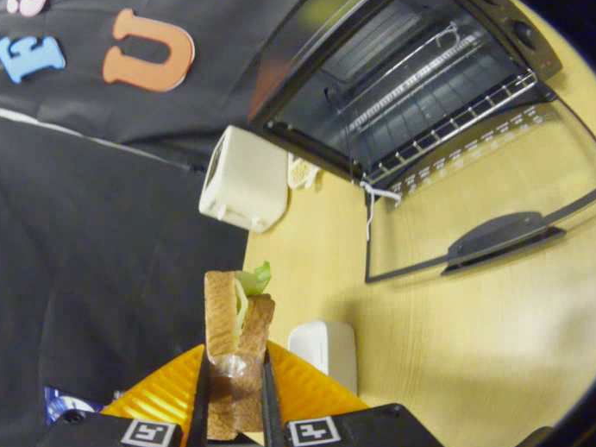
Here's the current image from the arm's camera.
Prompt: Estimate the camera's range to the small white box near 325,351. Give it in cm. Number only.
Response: 21.4

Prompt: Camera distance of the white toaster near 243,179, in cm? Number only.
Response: 49.3

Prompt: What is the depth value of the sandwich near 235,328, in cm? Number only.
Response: 12.3

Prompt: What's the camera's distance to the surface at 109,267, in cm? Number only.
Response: 77.9

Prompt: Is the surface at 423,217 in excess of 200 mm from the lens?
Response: Yes.

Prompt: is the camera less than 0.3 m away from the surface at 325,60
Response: Yes.

